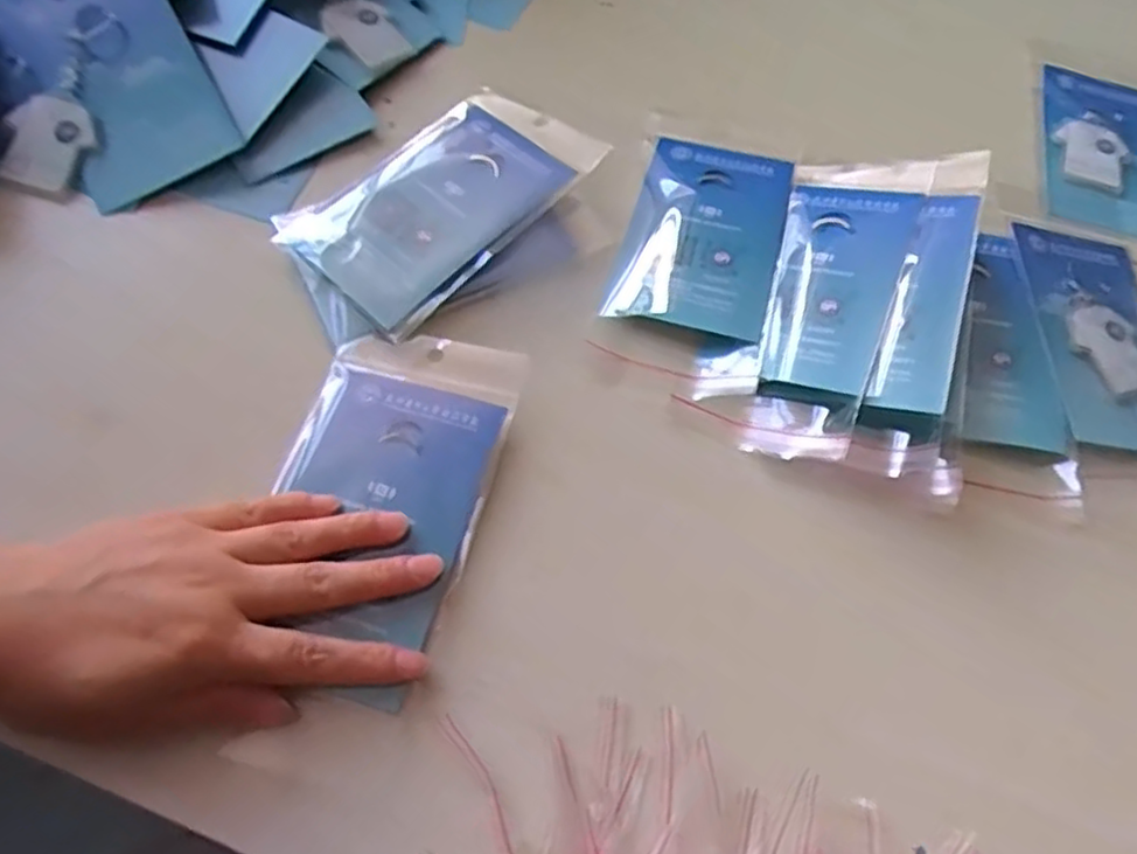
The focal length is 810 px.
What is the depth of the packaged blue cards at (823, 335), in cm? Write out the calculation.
Endpoints: (932, 159), (935, 509)
Actual size ≈ 17.8 cm
Size in pixels = √((935 − 932)² + (509 − 159)²) = 350 px
Depth = focal length × actual size / size in pixels = 810 × 17.8 / 350 = 41.2 cm
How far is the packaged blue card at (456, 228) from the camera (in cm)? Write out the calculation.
Endpoints: (323, 320), (606, 142)
Actual size ≈ 17.8 cm
Size in pixels = √((606 − 323)² + (320 − 142)²) = 334 px
Depth = focal length × actual size / size in pixels = 810 × 17.8 / 334 = 43.2 cm
